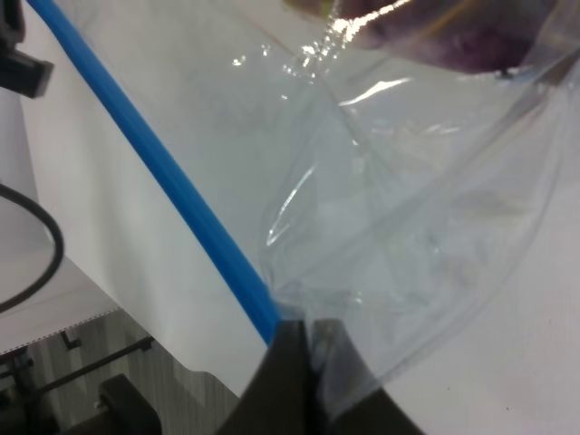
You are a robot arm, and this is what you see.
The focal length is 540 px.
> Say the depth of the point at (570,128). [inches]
approximately 8.9 in
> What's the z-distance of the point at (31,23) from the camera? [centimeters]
approximately 63.4 cm
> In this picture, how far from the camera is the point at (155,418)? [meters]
approximately 0.558 m
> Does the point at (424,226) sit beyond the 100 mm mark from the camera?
yes
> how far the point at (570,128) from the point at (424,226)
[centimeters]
approximately 8.7 cm
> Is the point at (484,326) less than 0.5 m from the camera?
yes
